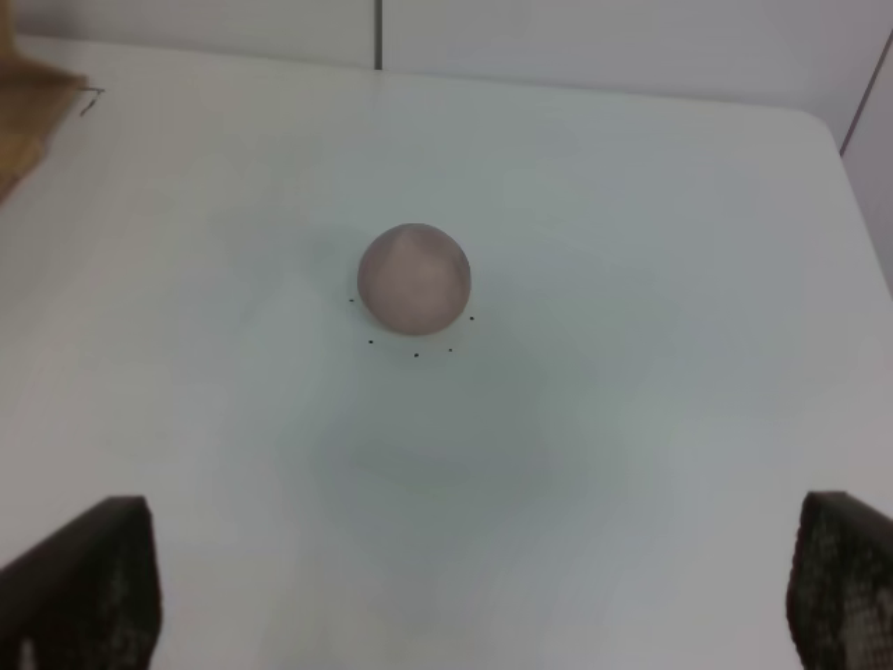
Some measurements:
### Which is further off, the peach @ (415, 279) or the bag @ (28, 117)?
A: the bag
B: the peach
A

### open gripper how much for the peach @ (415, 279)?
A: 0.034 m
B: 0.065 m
B

